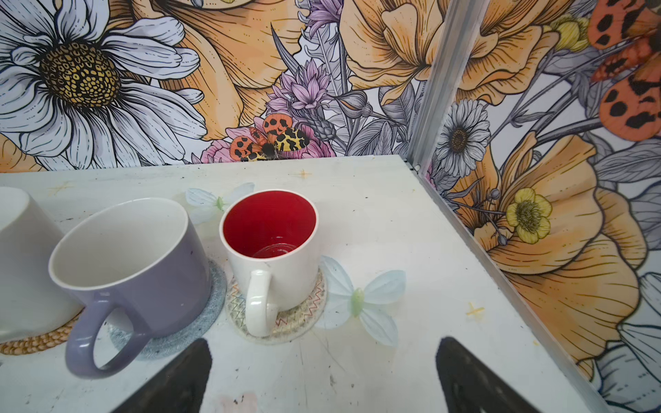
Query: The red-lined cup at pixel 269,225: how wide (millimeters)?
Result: 71 mm
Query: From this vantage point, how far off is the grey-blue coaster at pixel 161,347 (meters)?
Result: 0.203 m
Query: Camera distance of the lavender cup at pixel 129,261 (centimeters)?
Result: 21.8 cm
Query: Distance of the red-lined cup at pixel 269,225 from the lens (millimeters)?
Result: 244 mm
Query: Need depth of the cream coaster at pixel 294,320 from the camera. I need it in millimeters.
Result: 224 mm
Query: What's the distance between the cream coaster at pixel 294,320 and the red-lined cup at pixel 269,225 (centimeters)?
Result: 9.2 cm
